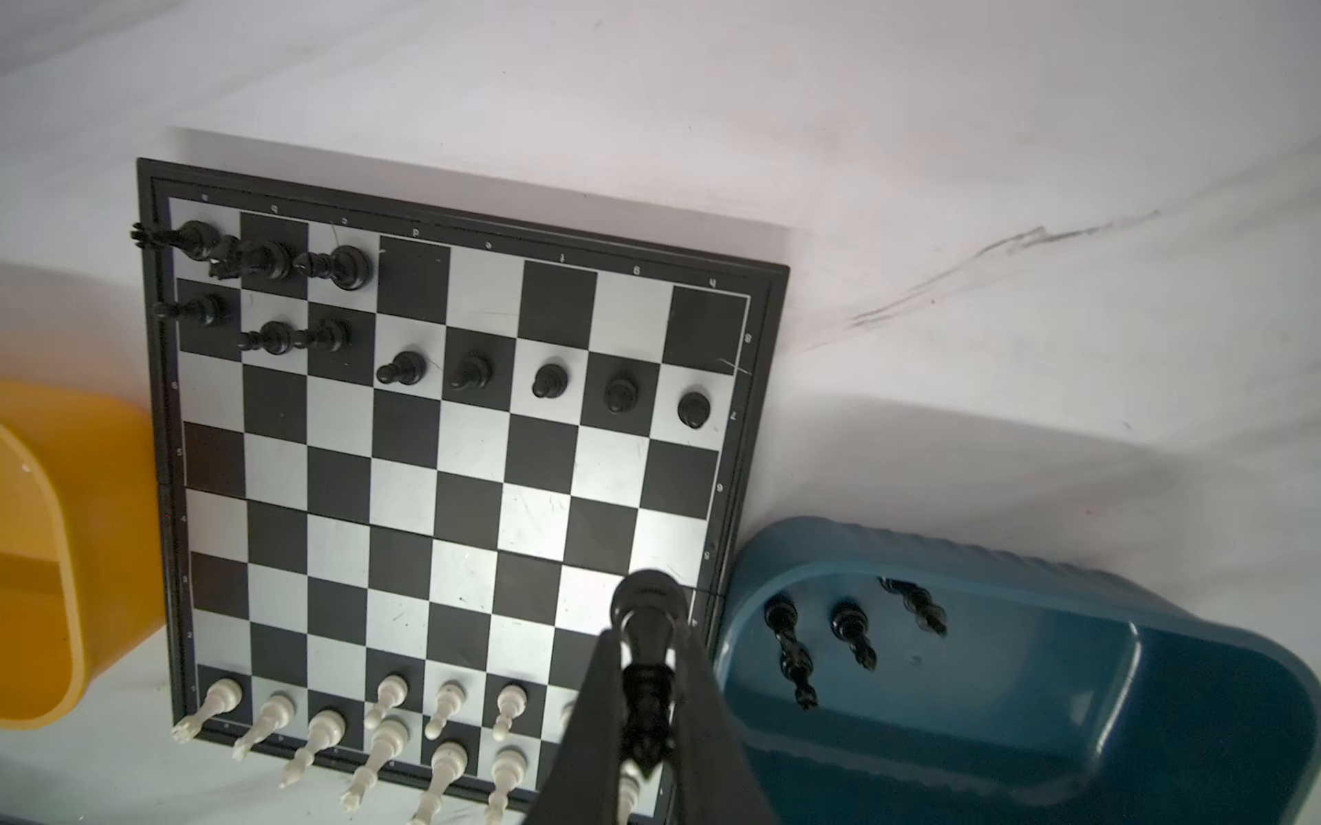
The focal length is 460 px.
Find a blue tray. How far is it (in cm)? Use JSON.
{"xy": [1071, 771], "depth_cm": 26.5}
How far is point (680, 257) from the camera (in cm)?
21.1
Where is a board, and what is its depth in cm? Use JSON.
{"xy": [466, 465], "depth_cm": 24.0}
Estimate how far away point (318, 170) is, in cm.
23.8
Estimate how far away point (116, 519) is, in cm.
23.7
